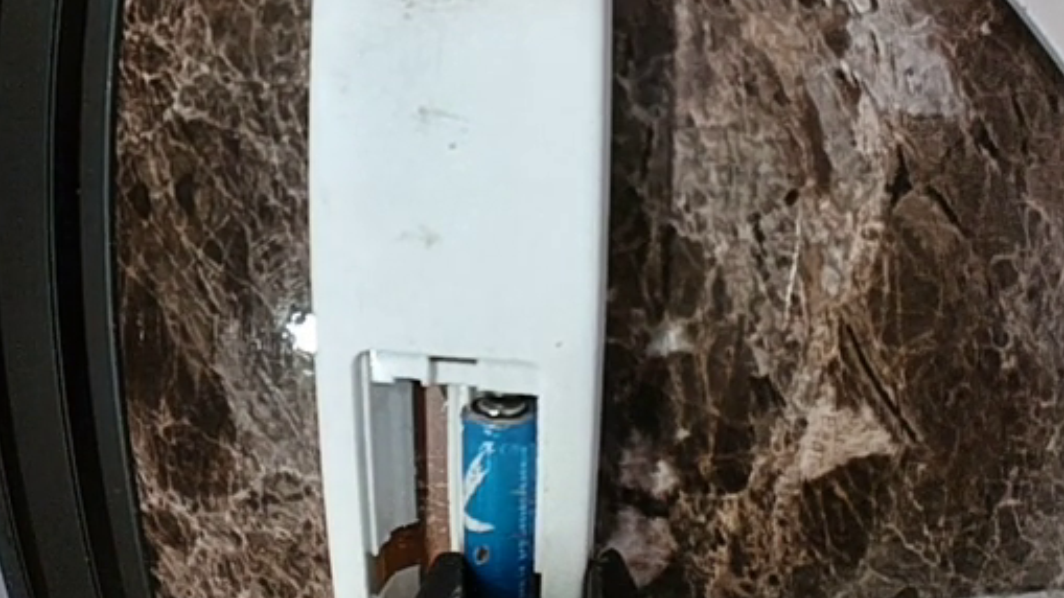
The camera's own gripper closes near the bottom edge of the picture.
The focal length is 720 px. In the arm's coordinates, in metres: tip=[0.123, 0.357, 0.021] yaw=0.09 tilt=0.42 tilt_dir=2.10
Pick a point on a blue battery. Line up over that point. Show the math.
Blue battery: pixel (498, 446)
Where the gripper would land: (539, 543)
Error right in the picture ≈ -0.002 m
Error up in the picture ≈ 0.025 m
Picture right, in the arm's axes = (cos(yaw), sin(yaw)) = (cos(0.09), sin(0.09)) = (0.996, 0.090)
Picture up, in the arm's axes = (-sin(yaw), cos(yaw)) = (-0.090, 0.996)
Move = error right * picture right + error up * picture up = -0.002 * (0.996, 0.090) + 0.025 * (-0.090, 0.996) = (-0.004, 0.025) m
Goal = tip + move = (0.123, 0.357) + (-0.004, 0.025) = (0.119, 0.382) m
Distance to move = sqrt((-0.004)^2 + 0.025^2) = 0.025 m
Already lined up (within 0.02 m)? 0.025 >= 0.02, so no
